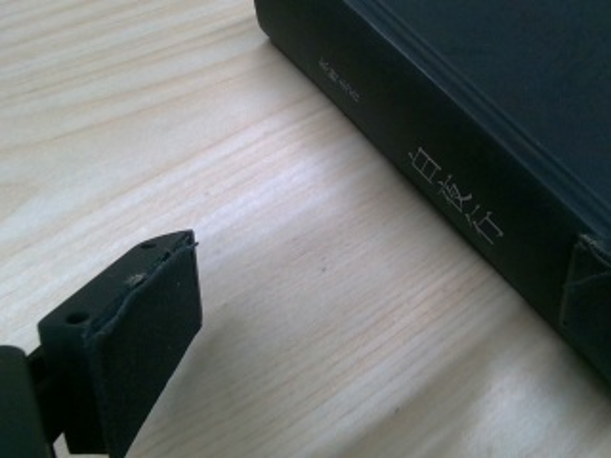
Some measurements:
Operator: Depth to pixel (369,313), please. Measure in meters.
Robot: 0.112 m.
Operator: Is the separation between pixel (379,134) and the camera under 0.2 m?
Robot: Yep.
Operator: How far does the camera sit from pixel (115,397)? Measure in meters.
Robot: 0.065 m.
Operator: hey which is further back, pixel (130,302) or pixel (451,157)
Robot: Pixel (451,157).
Operator: For the log: distance between pixel (369,313) and pixel (379,134)? Measure in meters.
Robot: 0.050 m.
